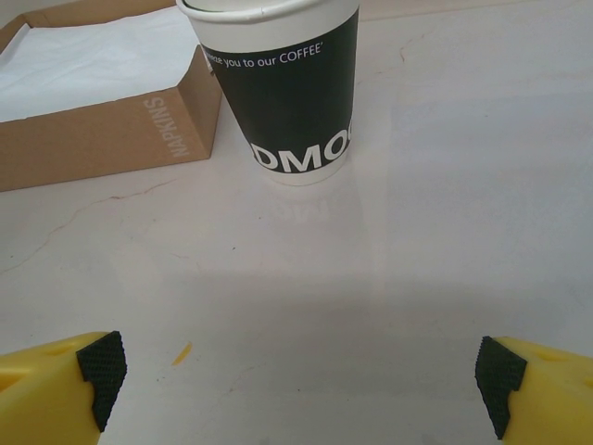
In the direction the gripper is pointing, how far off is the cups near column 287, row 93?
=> ~4.5 in
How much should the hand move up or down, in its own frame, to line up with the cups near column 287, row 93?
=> 1.9 in up
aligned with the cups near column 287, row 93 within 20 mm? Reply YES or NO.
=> NO
